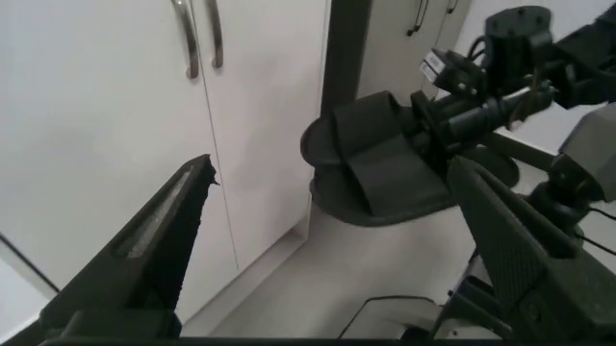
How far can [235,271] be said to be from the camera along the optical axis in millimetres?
639

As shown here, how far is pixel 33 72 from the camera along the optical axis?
230 mm

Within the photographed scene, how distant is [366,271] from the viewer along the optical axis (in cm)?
87.0

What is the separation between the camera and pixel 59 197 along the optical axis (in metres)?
0.280

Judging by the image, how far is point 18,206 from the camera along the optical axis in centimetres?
25.7

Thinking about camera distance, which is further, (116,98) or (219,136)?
(219,136)

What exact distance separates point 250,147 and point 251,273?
0.436 m

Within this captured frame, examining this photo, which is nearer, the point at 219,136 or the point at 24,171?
the point at 24,171

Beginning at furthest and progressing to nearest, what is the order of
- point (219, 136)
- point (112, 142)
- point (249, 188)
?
point (249, 188)
point (219, 136)
point (112, 142)

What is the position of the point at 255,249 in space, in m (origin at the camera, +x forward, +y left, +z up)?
(0.655, 0.104, -0.151)

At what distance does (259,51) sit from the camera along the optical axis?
41.9cm

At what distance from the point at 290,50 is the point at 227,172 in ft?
0.673

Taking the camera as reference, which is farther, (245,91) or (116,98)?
(245,91)

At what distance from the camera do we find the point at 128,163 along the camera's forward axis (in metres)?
0.326

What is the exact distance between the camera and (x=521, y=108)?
0.259m

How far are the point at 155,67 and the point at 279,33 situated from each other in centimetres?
19.6

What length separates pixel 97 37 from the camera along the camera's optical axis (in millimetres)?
256

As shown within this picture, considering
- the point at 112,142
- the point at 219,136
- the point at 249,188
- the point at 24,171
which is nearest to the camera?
the point at 24,171

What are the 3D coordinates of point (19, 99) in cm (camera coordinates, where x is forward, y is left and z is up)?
(23.0, 21.0, 5.7)

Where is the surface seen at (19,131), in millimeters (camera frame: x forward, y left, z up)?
(237, 217, 35)

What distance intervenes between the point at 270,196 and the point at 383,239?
19.15 inches

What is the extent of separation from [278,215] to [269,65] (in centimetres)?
32.5

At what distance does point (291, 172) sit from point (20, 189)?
1.385ft
